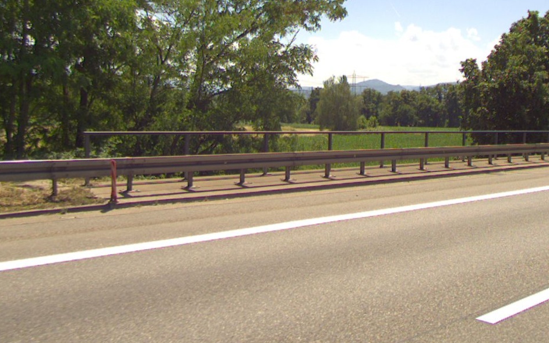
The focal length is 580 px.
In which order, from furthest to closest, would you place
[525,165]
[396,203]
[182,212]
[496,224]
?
[525,165]
[396,203]
[182,212]
[496,224]

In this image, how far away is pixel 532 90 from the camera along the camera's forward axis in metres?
39.1

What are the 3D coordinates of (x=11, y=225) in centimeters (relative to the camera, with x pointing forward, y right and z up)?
(797, -359, -69)

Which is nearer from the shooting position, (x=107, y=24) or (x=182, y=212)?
(x=182, y=212)

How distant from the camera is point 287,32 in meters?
24.5

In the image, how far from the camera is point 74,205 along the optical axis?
30.2 feet

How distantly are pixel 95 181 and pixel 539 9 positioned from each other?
41.9 meters

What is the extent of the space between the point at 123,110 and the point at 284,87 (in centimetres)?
580

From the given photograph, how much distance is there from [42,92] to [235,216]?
463 inches

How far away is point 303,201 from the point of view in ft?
34.9

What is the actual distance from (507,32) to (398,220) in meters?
40.1

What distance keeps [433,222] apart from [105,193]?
221 inches

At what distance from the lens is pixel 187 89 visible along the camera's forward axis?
60.3 ft

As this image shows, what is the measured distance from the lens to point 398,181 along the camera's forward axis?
14327 mm

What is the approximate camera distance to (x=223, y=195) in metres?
11.1

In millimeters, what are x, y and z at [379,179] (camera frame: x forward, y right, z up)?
(14096, 2541, -172)

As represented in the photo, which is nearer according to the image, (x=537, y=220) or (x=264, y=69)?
(x=537, y=220)

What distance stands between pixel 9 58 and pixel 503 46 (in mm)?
33315

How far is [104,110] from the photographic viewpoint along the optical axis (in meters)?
20.3

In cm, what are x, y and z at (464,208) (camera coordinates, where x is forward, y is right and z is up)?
(1019, 332, -61)

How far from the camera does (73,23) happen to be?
1724 cm

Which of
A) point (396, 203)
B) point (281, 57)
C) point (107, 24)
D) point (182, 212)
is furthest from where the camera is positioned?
point (281, 57)

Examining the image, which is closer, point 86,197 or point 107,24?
point 86,197
